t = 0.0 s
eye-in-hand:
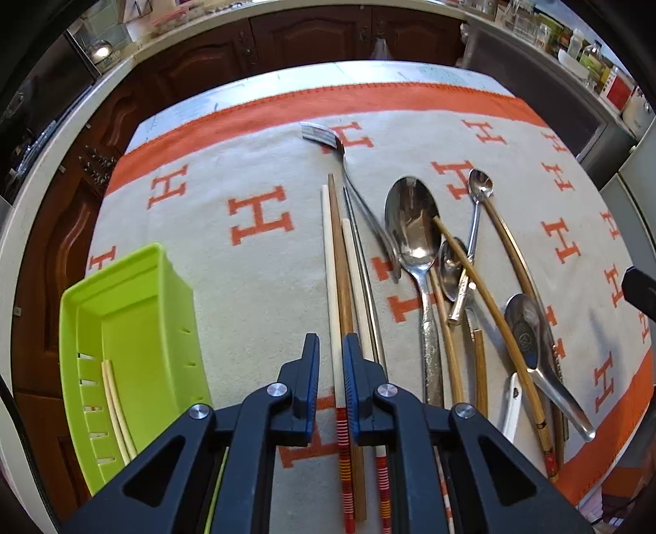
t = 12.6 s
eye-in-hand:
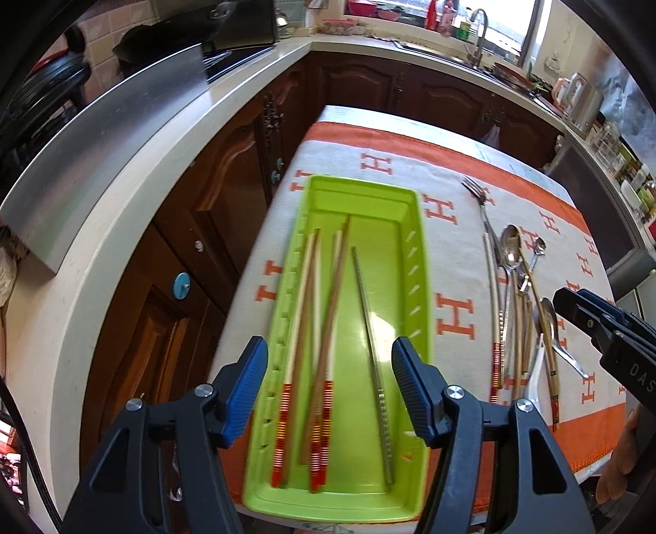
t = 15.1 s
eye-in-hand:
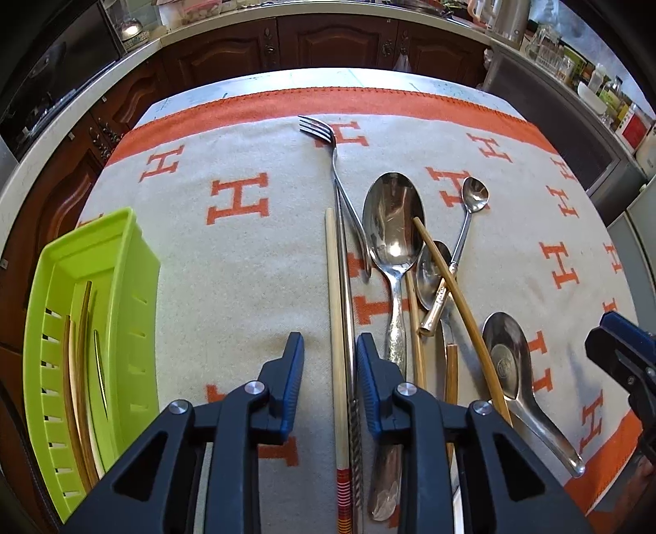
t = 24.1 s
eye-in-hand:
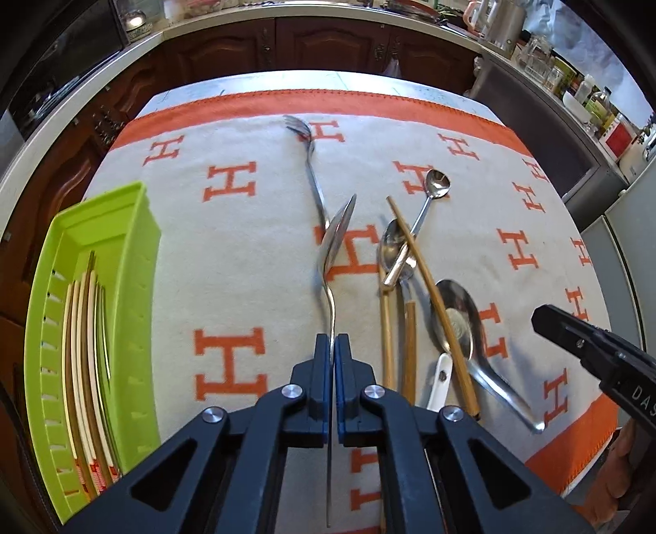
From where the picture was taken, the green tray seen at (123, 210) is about 0.141 metres away.
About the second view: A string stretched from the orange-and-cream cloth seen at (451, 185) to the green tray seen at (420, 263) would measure 0.207 metres.
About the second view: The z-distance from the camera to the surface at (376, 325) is 0.223 metres.
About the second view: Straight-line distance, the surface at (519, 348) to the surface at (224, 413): 0.287 metres.
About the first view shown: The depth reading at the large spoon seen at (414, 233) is 0.150 metres.
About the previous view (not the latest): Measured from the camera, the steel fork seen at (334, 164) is 0.181 metres away.
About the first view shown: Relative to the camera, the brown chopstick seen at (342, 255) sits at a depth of 0.163 metres.
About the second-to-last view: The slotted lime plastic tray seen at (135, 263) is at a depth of 0.114 metres.
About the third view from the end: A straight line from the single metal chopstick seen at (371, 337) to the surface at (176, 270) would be 0.257 metres long.
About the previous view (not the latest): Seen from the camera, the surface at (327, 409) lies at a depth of 0.116 metres.
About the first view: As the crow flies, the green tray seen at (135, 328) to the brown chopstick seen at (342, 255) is 0.165 metres.
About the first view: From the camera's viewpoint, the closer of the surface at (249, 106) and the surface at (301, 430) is the surface at (301, 430).
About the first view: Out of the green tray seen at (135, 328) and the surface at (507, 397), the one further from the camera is the green tray seen at (135, 328).
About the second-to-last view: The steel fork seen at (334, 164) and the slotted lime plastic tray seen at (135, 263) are 0.155 metres apart.
